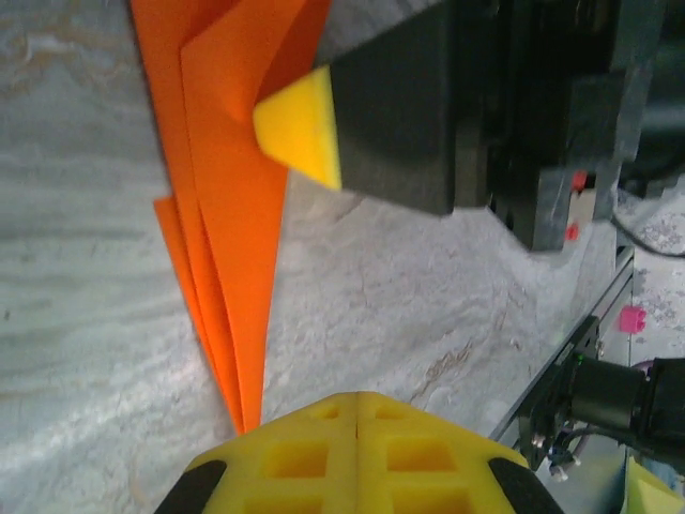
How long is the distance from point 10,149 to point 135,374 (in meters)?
0.068

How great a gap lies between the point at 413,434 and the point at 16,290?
0.101 metres

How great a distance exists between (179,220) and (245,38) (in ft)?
0.211

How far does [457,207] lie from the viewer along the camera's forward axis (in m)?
0.133

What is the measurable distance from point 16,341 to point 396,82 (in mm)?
117

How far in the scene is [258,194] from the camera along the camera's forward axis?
0.149m

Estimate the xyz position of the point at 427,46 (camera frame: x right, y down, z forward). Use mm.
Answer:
(20, -54, 107)

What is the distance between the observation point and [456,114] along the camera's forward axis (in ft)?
0.389

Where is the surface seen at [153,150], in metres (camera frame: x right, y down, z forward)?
(-0.057, -0.032, 0.123)

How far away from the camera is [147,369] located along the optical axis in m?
0.128

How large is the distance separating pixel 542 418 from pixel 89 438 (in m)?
0.359

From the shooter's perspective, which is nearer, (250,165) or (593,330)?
(250,165)

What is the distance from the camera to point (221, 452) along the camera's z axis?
0.066 meters

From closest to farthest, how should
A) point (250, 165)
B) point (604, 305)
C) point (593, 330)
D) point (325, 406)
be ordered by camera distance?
point (325, 406), point (250, 165), point (593, 330), point (604, 305)

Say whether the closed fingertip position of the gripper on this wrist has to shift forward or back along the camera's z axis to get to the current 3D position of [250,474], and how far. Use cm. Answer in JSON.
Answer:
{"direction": "back", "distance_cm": 3.3}

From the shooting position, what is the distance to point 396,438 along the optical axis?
0.229ft

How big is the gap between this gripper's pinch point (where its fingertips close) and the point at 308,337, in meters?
0.082

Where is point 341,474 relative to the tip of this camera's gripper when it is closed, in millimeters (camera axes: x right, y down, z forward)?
(-2, -4, -34)

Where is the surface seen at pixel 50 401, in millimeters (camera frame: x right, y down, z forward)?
(-79, 38, 110)

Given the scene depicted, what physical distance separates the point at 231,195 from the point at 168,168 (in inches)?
0.88

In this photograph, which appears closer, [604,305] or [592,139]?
[592,139]

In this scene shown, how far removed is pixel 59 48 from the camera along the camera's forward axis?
0.342ft

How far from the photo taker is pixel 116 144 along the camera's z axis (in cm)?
11.6

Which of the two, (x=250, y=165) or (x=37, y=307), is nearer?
(x=37, y=307)

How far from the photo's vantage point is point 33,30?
3.96 inches

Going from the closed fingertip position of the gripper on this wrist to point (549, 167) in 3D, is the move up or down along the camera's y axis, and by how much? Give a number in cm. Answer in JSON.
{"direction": "up", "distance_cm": 5.7}

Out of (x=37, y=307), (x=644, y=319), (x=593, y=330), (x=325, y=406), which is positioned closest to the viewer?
(x=325, y=406)
